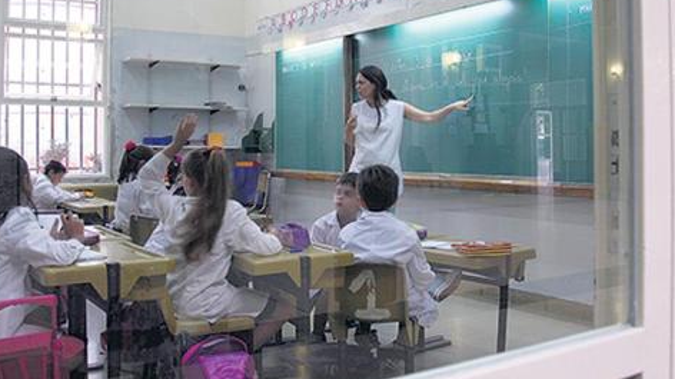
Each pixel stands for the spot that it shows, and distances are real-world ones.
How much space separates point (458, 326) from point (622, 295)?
850mm

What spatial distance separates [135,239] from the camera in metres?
2.59

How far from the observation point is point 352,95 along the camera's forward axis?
4.72 m

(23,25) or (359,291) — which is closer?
(23,25)

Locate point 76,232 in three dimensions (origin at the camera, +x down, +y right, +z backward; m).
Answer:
(0.16, -0.96, -2.42)

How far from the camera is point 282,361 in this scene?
86.0 inches

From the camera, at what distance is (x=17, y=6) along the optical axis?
6.60 feet

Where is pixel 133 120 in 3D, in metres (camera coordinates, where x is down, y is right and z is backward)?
(-0.25, -0.74, -2.40)

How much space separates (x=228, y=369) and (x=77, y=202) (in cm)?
96

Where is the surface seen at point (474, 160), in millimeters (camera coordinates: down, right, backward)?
(-197, 938, -4570)

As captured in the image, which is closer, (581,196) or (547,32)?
(581,196)

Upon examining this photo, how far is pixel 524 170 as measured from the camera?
426cm

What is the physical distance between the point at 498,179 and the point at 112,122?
9.14 ft

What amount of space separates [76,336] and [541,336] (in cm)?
171

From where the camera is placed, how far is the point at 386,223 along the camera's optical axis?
2.78 meters

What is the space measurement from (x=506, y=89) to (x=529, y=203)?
2.53 feet

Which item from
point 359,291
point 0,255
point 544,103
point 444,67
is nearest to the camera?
point 0,255

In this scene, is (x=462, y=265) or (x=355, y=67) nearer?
(x=462, y=265)

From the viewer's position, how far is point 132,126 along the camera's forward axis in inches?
94.4

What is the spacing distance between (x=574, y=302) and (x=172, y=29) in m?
1.98

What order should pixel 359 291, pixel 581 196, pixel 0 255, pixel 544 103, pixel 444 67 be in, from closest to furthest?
pixel 581 196 → pixel 0 255 → pixel 359 291 → pixel 544 103 → pixel 444 67

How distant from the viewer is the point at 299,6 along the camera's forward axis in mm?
4140

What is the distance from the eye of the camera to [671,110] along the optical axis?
0.96 meters
